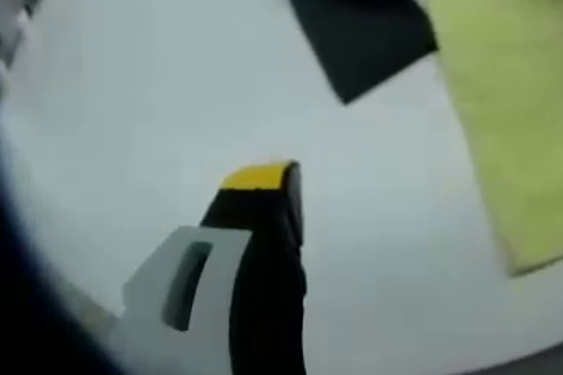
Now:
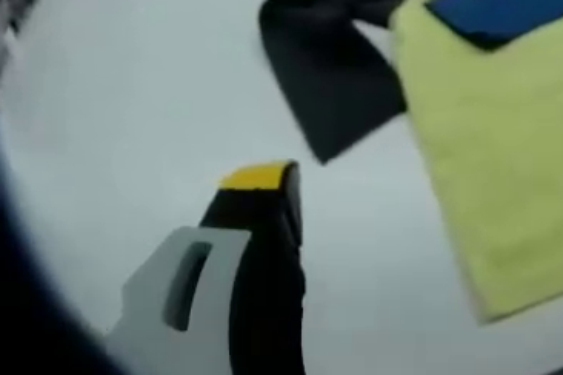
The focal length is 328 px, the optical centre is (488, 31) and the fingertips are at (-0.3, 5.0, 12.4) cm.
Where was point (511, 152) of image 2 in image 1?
[541, 96]
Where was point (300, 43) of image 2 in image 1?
out of view
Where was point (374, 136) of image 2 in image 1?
[401, 75]
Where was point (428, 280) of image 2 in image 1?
[454, 229]
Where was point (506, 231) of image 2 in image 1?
[536, 176]
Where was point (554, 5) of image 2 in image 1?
out of view
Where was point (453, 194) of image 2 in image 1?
[480, 136]
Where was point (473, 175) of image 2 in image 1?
[502, 117]
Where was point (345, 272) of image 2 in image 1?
[366, 221]
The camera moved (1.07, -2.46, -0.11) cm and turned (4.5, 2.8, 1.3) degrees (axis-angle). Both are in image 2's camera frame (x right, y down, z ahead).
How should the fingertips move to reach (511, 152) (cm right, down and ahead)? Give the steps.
Same point in image 1: (541, 96)
Lens distortion: too large to triangulate
Depth ~ 20.9 cm
Right of the camera ~ 1.6 cm
Down from the camera ~ 8.2 cm
Offset = (right, down, depth) - fingertips = (1.6, 8.2, 20.9) - (-0.3, 5.0, 12.4) = (1.9, 3.2, 8.5) cm
Between the fingers? no
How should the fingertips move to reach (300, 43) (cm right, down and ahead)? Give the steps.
Same point in image 1: out of view, so can't triangulate
Depth ~ 25.7 cm
Right of the camera ~ -16.6 cm
Down from the camera ~ 1.1 cm
Offset = (right, down, depth) - fingertips = (-16.6, 1.1, 25.7) - (-0.3, 5.0, 12.4) = (-16.3, -3.9, 13.3) cm
Between the fingers? no
